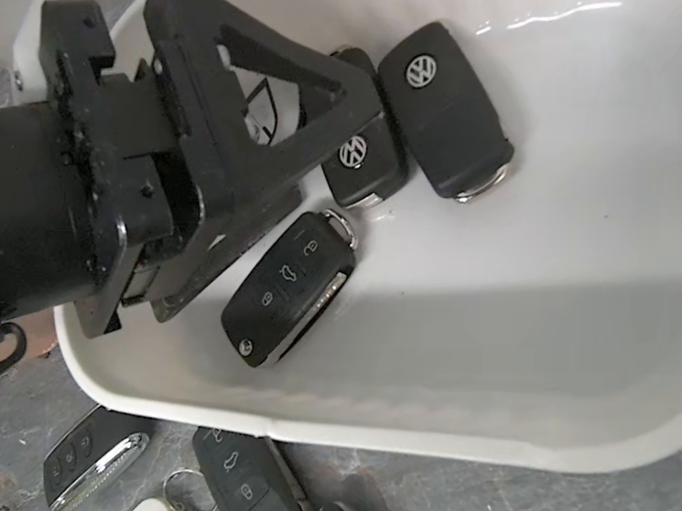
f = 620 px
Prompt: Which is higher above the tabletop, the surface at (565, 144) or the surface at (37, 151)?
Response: The surface at (37, 151).

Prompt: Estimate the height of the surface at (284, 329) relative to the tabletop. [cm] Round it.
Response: 2 centimeters.

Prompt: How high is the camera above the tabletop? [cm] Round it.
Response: 22 centimeters.

